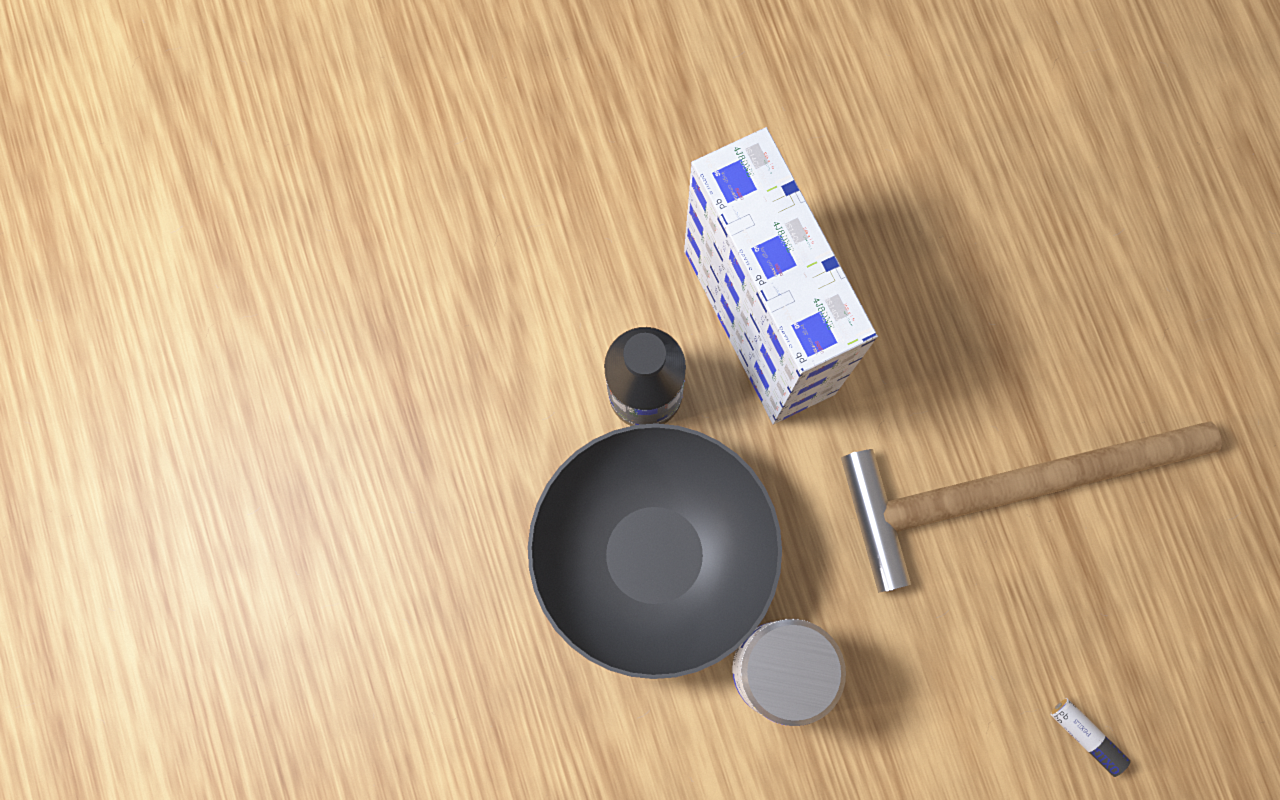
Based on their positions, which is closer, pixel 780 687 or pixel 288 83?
pixel 780 687

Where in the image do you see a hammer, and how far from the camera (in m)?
[999, 489], 1.050 m

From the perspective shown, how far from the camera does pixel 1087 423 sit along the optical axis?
3.560ft

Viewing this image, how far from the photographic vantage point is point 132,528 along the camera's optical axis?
3.530ft

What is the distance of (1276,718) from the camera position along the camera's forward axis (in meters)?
1.042

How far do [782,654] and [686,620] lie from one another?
0.396ft

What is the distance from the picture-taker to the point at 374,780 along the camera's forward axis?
40.91 inches

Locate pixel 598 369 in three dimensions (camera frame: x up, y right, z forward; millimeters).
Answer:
(25, -34, 1096)

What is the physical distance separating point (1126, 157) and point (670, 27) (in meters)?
0.400

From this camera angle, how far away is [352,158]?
1131mm

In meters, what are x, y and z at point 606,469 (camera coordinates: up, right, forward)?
(-0.055, -0.026, 1.052)

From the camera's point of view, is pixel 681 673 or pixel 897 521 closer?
pixel 681 673

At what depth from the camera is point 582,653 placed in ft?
3.232

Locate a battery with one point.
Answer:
(1090,737)

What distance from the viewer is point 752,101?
1.137 meters

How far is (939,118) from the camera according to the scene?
1.133 m

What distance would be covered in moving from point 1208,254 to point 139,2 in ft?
3.055

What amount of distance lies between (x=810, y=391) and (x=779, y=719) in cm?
23.9

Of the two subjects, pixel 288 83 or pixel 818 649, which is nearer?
pixel 818 649
